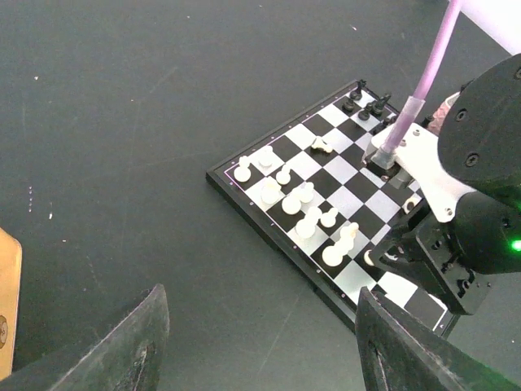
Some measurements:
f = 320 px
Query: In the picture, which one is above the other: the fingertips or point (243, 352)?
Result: The fingertips appear above point (243, 352) in the picture.
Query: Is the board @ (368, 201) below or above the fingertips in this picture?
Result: The board @ (368, 201) appears above the fingertips in the picture.
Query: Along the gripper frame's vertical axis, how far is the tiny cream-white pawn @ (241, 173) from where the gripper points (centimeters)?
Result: The gripper should go 5.2 cm down.
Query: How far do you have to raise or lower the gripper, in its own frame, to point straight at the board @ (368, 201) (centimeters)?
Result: It's 8.7 cm down in the gripper's frame.
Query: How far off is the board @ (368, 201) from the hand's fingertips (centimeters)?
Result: It measures 28.8 cm.
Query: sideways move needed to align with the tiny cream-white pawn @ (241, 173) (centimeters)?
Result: Around 2.6 cm to the left.
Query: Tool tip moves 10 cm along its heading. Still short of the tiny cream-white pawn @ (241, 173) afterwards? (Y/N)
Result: Y.
